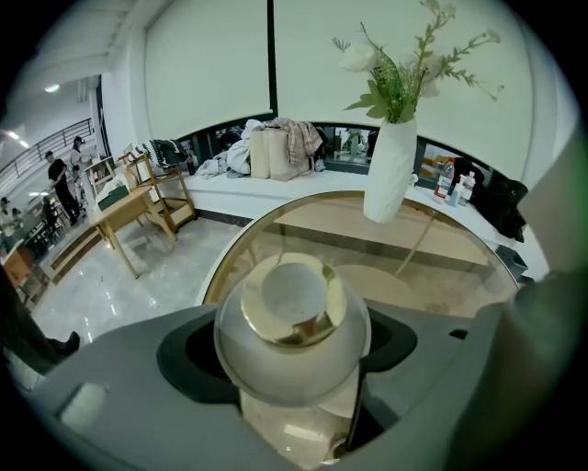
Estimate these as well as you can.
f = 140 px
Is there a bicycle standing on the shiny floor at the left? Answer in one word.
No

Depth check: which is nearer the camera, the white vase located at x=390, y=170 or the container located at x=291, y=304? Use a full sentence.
From the camera's viewpoint, the closer of the white vase located at x=390, y=170 and the container located at x=291, y=304 is the container.

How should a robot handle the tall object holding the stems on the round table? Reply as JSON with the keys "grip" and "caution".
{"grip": "hold the body gently but firmly and keep it upright", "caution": "avoid tipping it or crushing the flowers"}

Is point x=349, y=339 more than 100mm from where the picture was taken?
no

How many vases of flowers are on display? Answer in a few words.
Just one

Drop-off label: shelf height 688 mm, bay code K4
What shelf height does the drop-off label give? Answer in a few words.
688 mm

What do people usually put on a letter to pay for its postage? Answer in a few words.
A postage stamp

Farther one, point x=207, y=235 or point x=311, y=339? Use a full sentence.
Between point x=207, y=235 and point x=311, y=339, the one lying at greater depth is point x=207, y=235.

